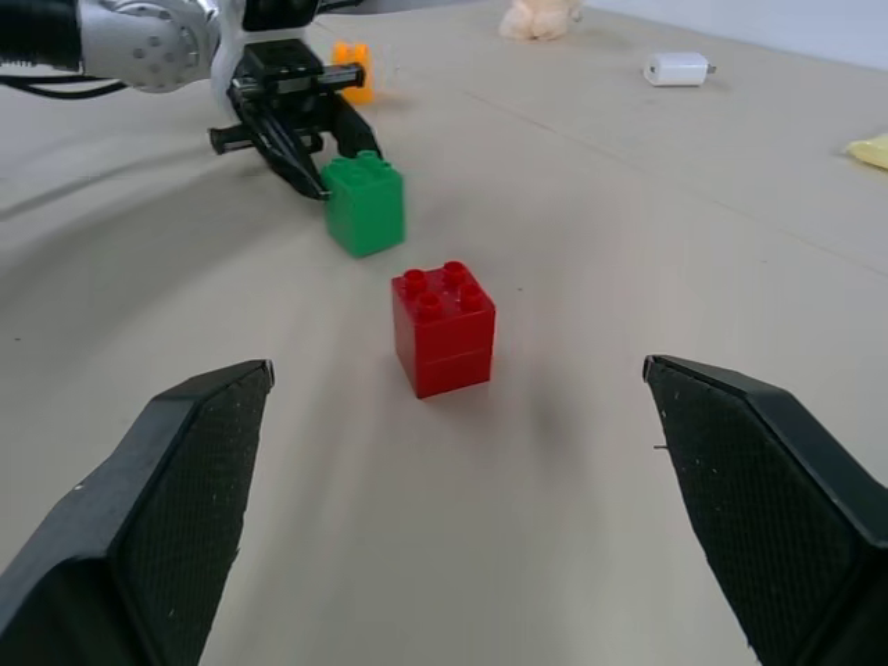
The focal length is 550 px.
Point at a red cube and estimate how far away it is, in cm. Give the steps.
Pixel: (441, 329)
Opposite edges: (433, 270), (458, 388)
Apparent size = √((458 - 433)² + (388 - 270)²) = 121 px
True size ≈ 4.7 cm
Distance = focal length · true size / apparent size = 550 · 4.7 / 121 = 21.4 cm
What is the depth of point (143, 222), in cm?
31.6
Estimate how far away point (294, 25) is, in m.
0.331
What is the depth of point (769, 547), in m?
0.068
